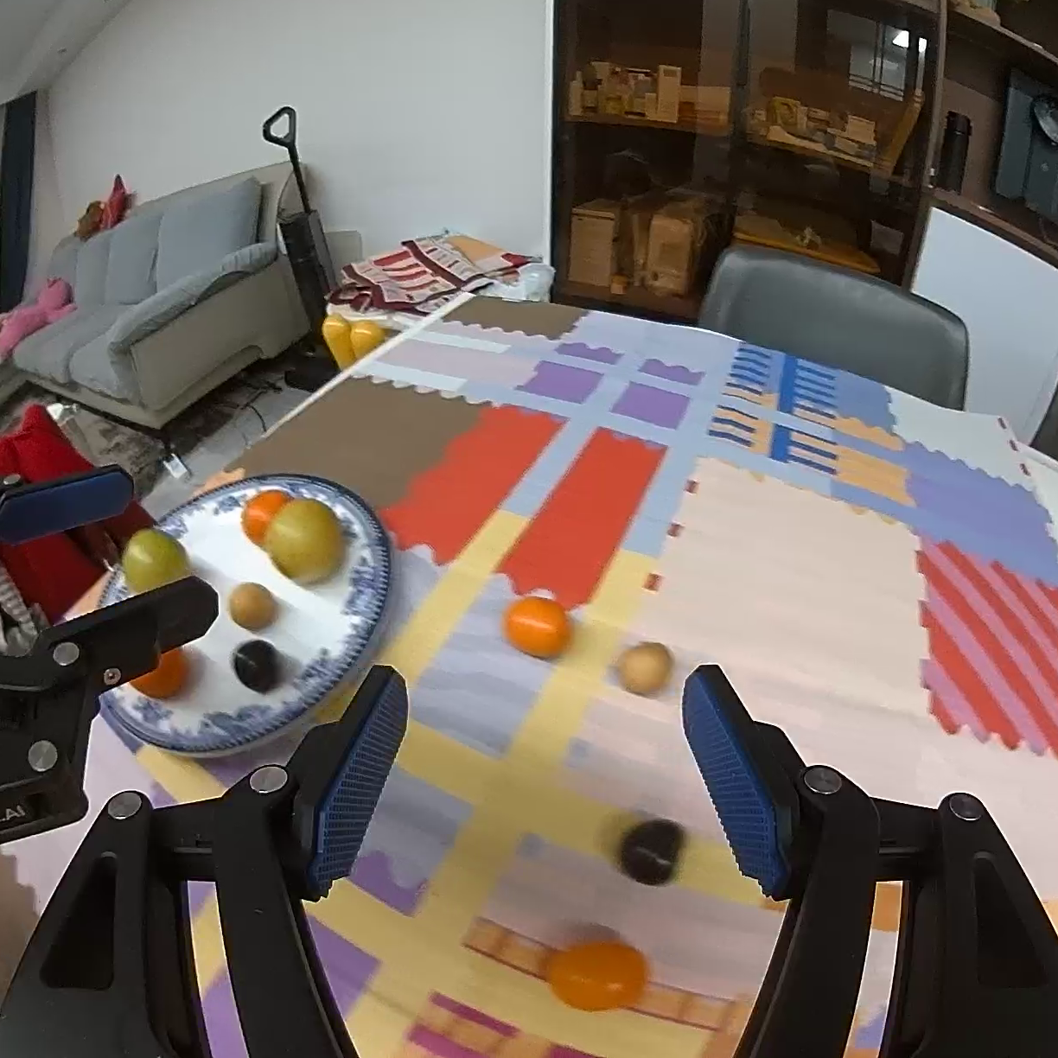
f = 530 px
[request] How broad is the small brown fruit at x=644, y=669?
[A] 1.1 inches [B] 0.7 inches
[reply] [A]
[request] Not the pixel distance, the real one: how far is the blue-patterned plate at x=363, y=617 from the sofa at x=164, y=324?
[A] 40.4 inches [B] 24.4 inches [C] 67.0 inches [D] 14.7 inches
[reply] [C]
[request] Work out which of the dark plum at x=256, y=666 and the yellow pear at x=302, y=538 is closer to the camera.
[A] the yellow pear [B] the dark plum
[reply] [B]
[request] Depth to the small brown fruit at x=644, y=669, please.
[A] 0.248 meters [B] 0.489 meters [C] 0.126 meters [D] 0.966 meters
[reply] [A]
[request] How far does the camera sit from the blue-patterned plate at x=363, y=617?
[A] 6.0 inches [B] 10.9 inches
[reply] [B]
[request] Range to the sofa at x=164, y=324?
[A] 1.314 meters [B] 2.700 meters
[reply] [A]
